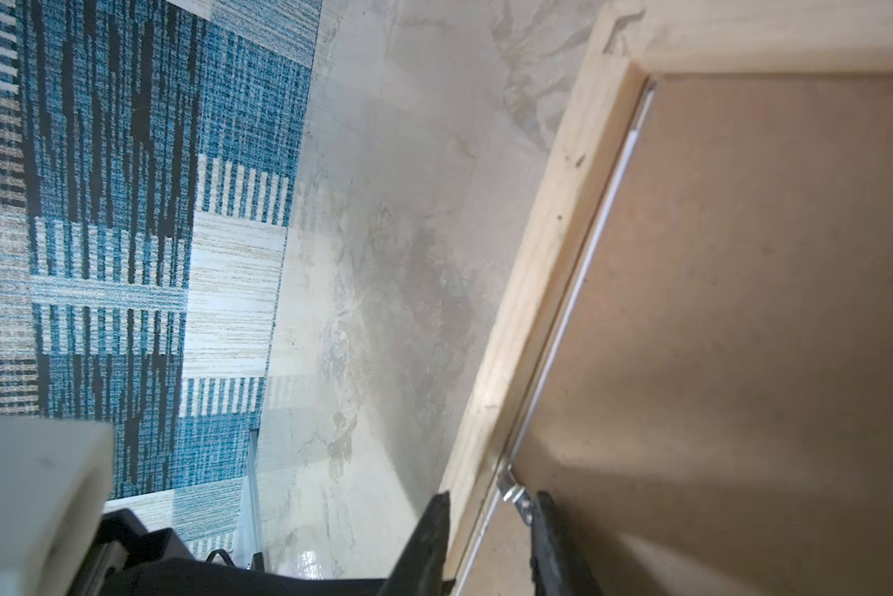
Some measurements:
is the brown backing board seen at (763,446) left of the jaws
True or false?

false

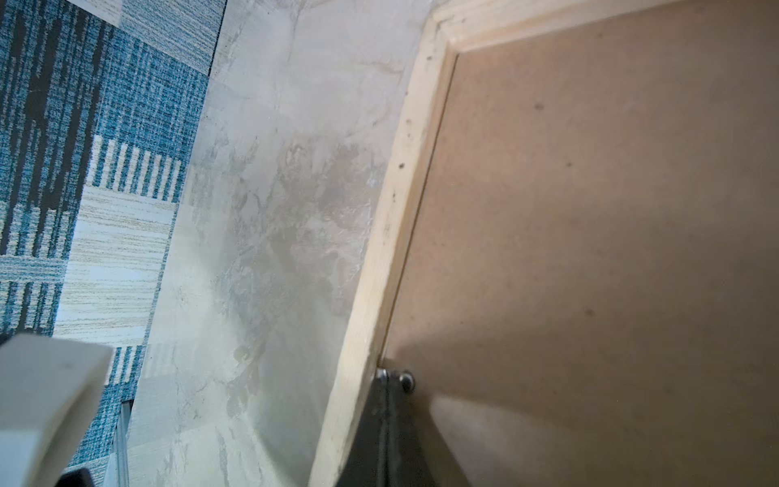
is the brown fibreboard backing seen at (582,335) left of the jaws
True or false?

false

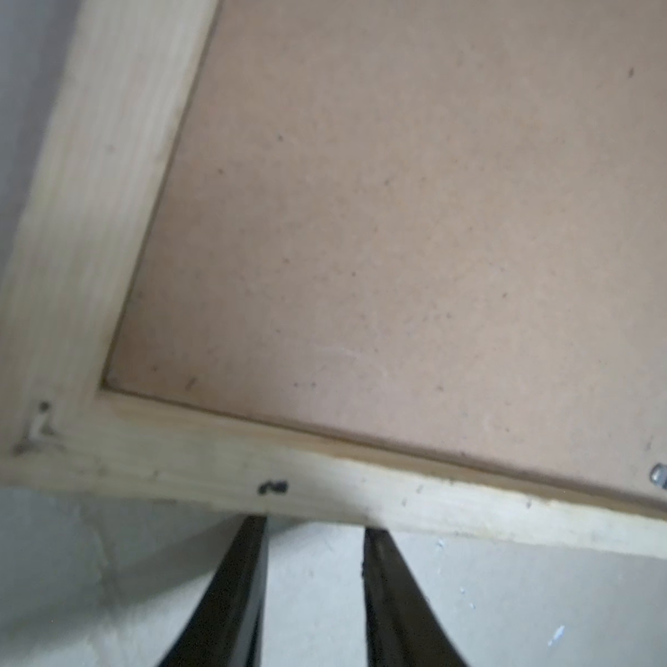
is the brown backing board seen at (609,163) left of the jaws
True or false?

false

